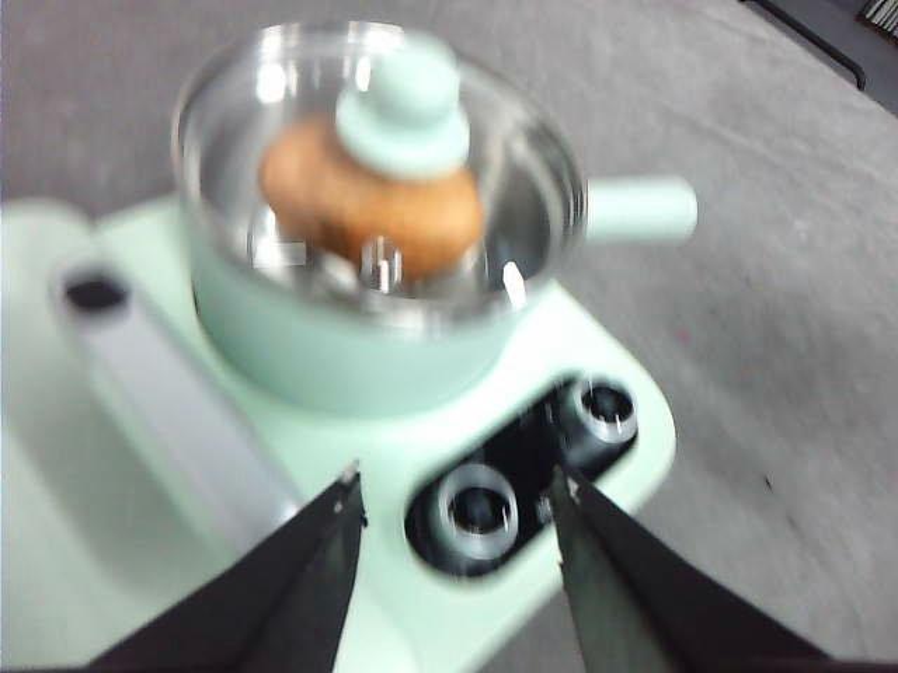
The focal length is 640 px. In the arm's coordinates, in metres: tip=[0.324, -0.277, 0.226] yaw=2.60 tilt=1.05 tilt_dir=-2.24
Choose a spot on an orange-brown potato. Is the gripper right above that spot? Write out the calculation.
Orange-brown potato: at (368, 195)
Where the gripper would land: (389, 637)
Offset right in the image ≈ -0.026 m
Offset up in the image ≈ 0.146 m
Image right, in the arm's axes = (cos(yaw), sin(yaw)) = (cos(2.60), sin(2.60)) = (-0.857, 0.516)
Image up, in the arm's axes = (-sin(yaw), cos(yaw)) = (-0.516, -0.857)
Move = offset right * image right + offset up * image up = -0.026 * (-0.857, 0.516) + 0.146 * (-0.516, -0.857) = (-0.053, -0.139) m
Goal = tip + move = (0.324, -0.277) + (-0.053, -0.139) = (0.271, -0.416) m
Length of the move = sqrt((-0.053)^2 + (-0.139)^2) = 0.149 m
Lined up (within 0.02 m)? 0.149 >= 0.02, so no
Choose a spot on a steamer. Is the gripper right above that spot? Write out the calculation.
Steamer: at (337, 337)
Where the gripper would land: (389, 637)
Offset right in the image ≈ -0.030 m
Offset up in the image ≈ 0.083 m
Image right, in the arm's axes = (cos(yaw), sin(yaw)) = (cos(2.60), sin(2.60)) = (-0.857, 0.516)
Image up, in the arm's axes = (-sin(yaw), cos(yaw)) = (-0.516, -0.857)
Move = offset right * image right + offset up * image up = -0.030 * (-0.857, 0.516) + 0.083 * (-0.516, -0.857) = (-0.017, -0.087) m
Goal = tip + move = (0.324, -0.277) + (-0.017, -0.087) = (0.307, -0.364) m
Length of the move = sqrt((-0.017)^2 + (-0.087)^2) = 0.089 m
Lined up (within 0.02 m)? 0.089 >= 0.02, so no
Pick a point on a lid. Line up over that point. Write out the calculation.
Lid: at (404, 114)
Where the gripper would land: (389, 637)
Offset right in the image ≈ -0.017 m, after correcting for the viewing angle (in raw pixels, the point is right of the landing spot)
Offset up in the image ≈ 0.145 m
Image right, in the arm's axes = (cos(yaw), sin(yaw)) = (cos(2.60), sin(2.60)) = (-0.857, 0.516)
Image up, in the arm's axes = (-sin(yaw), cos(yaw)) = (-0.516, -0.857)
Move = offset right * image right + offset up * image up = -0.017 * (-0.857, 0.516) + 0.145 * (-0.516, -0.857) = (-0.060, -0.133) m
Goal = tip + move = (0.324, -0.277) + (-0.060, -0.133) = (0.264, -0.410) m
Length of the move = sqrt((-0.060)^2 + (-0.133)^2) = 0.146 m
Lined up already (within 0.02 m)? 0.146 >= 0.02, so no
